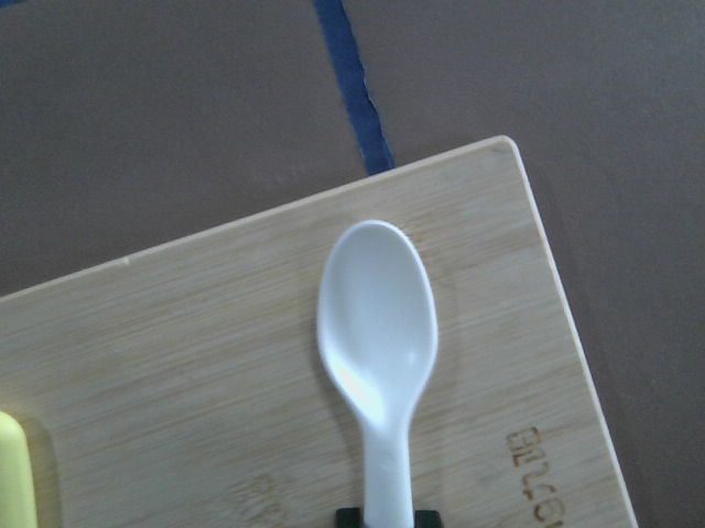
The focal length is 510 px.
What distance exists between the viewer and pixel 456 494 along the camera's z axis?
151mm

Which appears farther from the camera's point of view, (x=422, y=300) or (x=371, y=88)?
(x=371, y=88)

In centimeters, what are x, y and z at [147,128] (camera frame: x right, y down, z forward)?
(-6.5, -4.4, 16.2)

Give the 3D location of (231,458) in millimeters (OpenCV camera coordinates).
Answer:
(-35, 55, 148)

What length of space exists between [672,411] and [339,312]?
0.120m

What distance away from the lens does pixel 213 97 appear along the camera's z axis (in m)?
0.163

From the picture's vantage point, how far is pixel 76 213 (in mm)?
161

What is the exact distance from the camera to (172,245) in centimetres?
14.7

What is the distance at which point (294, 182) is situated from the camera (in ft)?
0.538

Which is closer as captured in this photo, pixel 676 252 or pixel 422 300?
pixel 422 300

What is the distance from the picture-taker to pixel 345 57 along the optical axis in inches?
6.50

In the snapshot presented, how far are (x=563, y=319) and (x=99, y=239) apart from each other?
14.5 centimetres

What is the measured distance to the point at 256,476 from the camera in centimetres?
14.8

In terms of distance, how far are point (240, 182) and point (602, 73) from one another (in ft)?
0.407

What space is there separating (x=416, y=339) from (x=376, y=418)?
2.4cm

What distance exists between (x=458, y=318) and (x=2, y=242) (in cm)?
14.3

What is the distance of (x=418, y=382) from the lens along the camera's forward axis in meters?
0.141

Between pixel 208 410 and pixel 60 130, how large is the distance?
0.326 feet

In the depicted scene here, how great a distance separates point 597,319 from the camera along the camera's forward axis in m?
0.169

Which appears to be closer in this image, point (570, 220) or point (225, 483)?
point (225, 483)

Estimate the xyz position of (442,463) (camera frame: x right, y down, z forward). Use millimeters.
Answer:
(26, 58, 151)
